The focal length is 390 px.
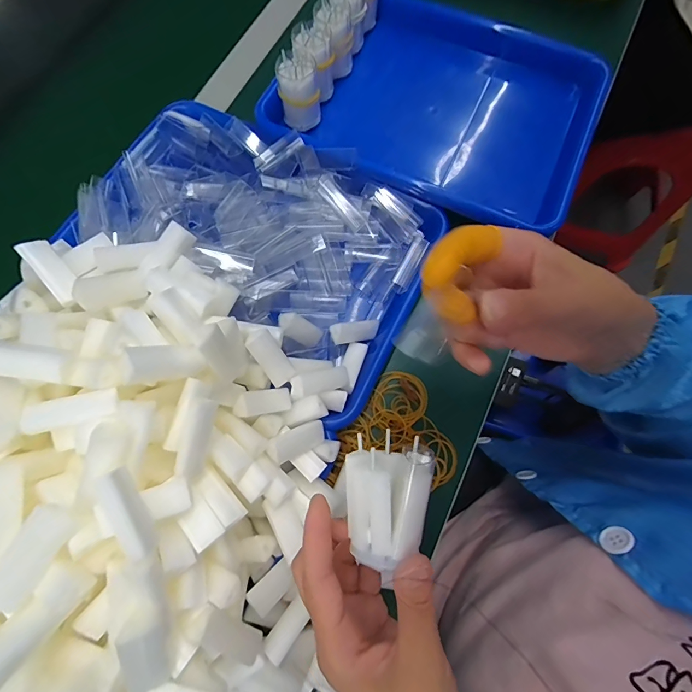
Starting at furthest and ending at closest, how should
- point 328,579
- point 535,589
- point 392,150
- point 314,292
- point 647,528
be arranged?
point 392,150, point 314,292, point 535,589, point 647,528, point 328,579

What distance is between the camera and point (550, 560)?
28.9 cm

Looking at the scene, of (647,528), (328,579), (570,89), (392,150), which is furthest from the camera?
(392,150)

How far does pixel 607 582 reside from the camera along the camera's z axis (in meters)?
0.241

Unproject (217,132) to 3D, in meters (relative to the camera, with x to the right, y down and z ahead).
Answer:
(-0.135, -0.226, 0.407)

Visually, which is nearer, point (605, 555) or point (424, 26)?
point (605, 555)

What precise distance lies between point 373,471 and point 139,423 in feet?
0.426

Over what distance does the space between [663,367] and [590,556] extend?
0.136 metres

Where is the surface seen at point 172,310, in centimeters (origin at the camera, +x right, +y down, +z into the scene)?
(-11.5, -2.3, 25.6)

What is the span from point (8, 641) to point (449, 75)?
66.1 cm

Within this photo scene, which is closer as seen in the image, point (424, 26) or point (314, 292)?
point (314, 292)

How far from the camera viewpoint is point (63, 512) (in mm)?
198

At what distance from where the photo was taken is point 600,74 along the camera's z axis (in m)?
0.434

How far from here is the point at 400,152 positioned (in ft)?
2.002

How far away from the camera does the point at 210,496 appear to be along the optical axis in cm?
23.3

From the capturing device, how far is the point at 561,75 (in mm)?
457

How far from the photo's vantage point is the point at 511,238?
0.211m

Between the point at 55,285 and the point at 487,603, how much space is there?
400 millimetres

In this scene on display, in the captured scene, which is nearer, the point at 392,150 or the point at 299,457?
the point at 299,457

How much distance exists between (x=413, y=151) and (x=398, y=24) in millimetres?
160

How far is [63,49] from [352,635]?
2166 millimetres

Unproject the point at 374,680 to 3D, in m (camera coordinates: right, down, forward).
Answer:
(0.014, 0.169, 0.195)

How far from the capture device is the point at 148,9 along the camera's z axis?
152.4cm
